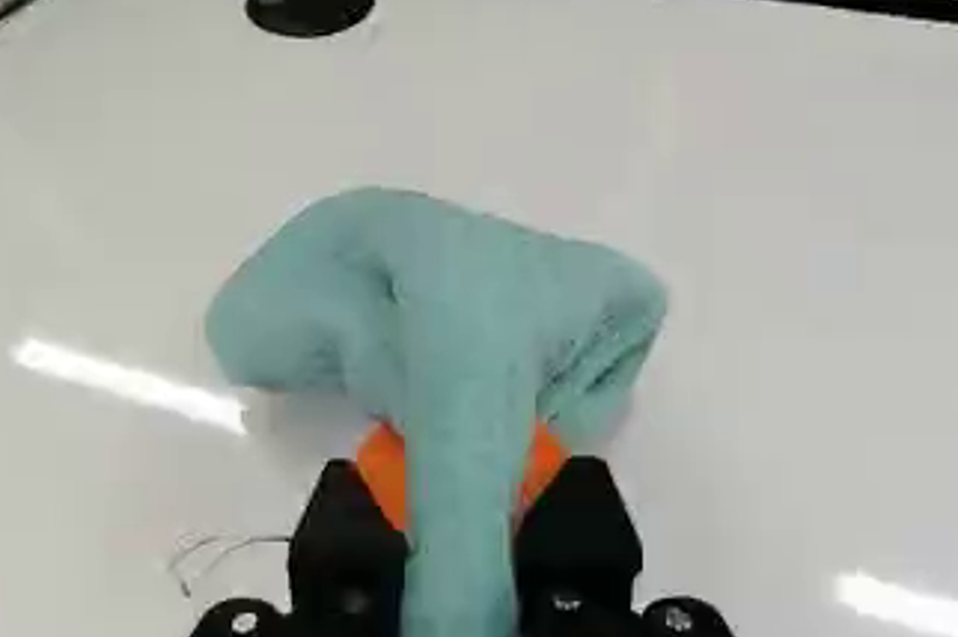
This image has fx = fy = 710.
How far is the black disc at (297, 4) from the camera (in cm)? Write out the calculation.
True size ≈ 8.8 cm
Edge pixels: (245, 4), (373, 4)
Size in pixels = 373 - 245 = 128 px
Distance from the camera = focal length × true size / size in pixels = 710 × 8.8 / 128 = 48.8 cm
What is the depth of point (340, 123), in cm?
41.0
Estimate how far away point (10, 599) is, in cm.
24.3
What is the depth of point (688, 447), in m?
0.280
